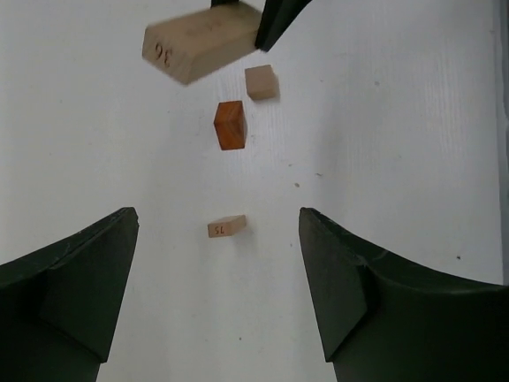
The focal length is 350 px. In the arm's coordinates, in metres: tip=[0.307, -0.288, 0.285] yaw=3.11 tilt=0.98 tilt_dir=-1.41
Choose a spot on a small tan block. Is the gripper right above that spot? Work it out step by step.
Small tan block: pixel (260, 78)
Spot straight below the gripper: (287, 204)
Offset right in the picture: about -0.023 m
Offset up in the picture: about 0.142 m
Picture right, in the arm's axes = (cos(yaw), sin(yaw)) = (cos(3.11), sin(3.11)) = (-1.000, 0.032)
Picture up, in the arm's axes = (-sin(yaw), cos(yaw)) = (-0.032, -1.000)
Move = offset right * picture right + offset up * picture up = -0.023 * (-1.000, 0.032) + 0.142 * (-0.032, -1.000) = (0.018, -0.143) m
New position = tip + move = (0.307, -0.288) + (0.018, -0.143) = (0.325, -0.431) m
Distance to move = sqrt(0.018^2 + (-0.143)^2) = 0.144 m
Lined up (within 0.02 m)? 0.144 >= 0.02, so no
